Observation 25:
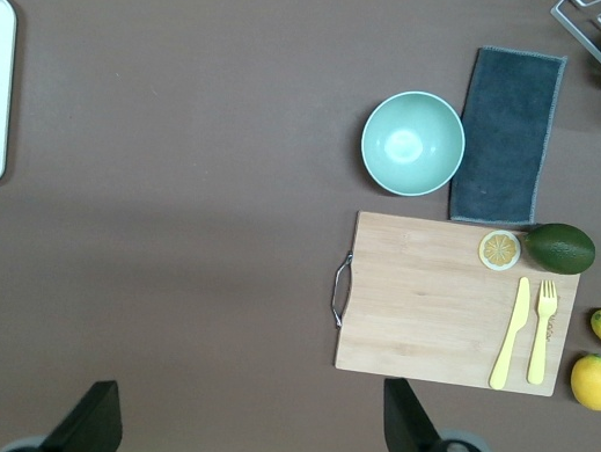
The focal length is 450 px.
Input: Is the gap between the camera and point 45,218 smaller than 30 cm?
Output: no
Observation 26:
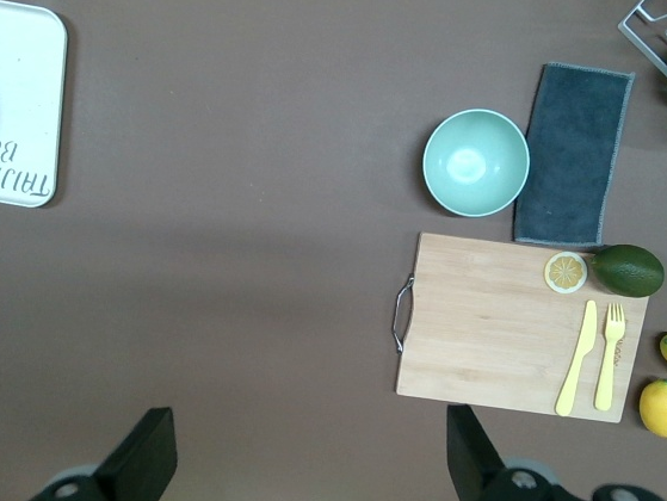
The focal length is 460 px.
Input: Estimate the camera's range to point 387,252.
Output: about 64.0 cm
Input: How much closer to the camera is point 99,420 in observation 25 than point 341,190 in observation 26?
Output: 50.0 cm
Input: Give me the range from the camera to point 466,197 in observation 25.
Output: about 63.9 cm
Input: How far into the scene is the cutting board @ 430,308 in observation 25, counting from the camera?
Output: about 65.3 cm
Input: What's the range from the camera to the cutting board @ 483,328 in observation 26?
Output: about 64.1 cm
